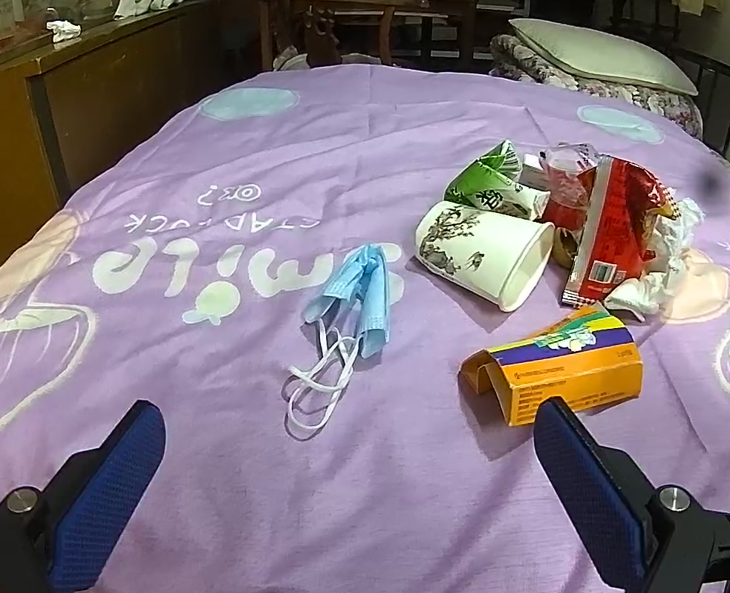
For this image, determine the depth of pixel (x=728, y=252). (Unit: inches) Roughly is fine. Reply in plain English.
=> The estimated depth of pixel (x=728, y=252) from the camera is 14 inches.
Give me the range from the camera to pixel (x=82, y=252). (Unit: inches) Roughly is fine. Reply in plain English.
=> The depth of pixel (x=82, y=252) is 13 inches.
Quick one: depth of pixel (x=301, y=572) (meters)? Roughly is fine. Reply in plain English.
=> Seen from the camera, pixel (x=301, y=572) lies at a depth of 0.17 meters.
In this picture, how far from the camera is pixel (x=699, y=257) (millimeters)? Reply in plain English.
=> The camera sees pixel (x=699, y=257) at a depth of 352 millimeters.
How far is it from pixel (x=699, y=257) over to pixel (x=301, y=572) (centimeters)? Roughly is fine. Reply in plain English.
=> The segment joining pixel (x=699, y=257) and pixel (x=301, y=572) has a length of 42 centimeters.
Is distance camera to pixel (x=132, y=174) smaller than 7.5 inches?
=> no
